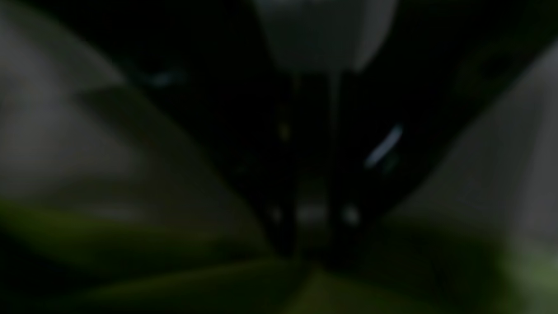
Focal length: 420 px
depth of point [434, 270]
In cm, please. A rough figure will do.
12 centimetres
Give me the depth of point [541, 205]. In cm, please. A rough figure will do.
11 centimetres
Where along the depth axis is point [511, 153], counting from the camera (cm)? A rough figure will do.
11 centimetres
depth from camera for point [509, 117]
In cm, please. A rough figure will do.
11 centimetres
